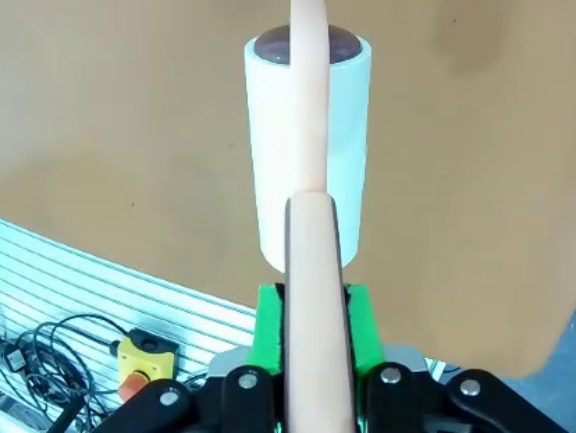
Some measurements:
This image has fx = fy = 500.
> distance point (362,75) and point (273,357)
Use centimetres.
A string stretched from point (362,75) to point (273,357) would measure 12.6 centimeters.
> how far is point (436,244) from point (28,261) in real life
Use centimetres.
The 3D distance between point (28,261) and point (436,244) comes to 64.3 centimeters.
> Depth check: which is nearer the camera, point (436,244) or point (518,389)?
Looking at point (436,244) and point (518,389), the camera sits closer to point (436,244).
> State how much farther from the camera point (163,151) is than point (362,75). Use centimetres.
The camera's distance to point (163,151) is greater than its distance to point (362,75) by 28.2 centimeters.
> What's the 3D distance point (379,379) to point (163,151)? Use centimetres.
The Euclidean distance from point (379,379) to point (163,151) measures 40.8 centimeters.
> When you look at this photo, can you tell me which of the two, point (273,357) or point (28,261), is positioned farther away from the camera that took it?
Of point (273,357) and point (28,261), the more distant from the viewpoint is point (28,261).
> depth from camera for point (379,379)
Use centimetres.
Looking through the camera, point (379,379) is about 12.7 centimeters away.
